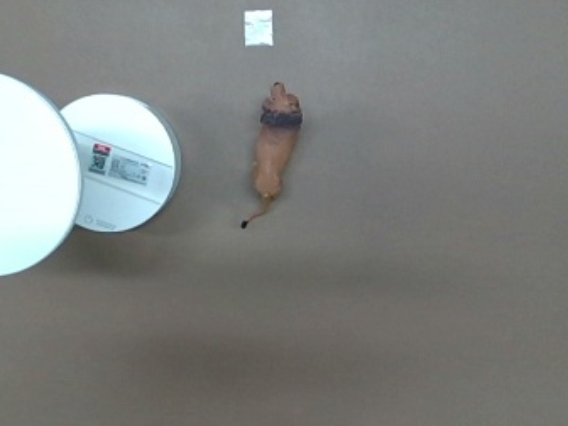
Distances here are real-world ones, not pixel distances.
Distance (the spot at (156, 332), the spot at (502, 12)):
41.9 cm
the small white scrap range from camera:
57.2 cm
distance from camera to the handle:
Not in view
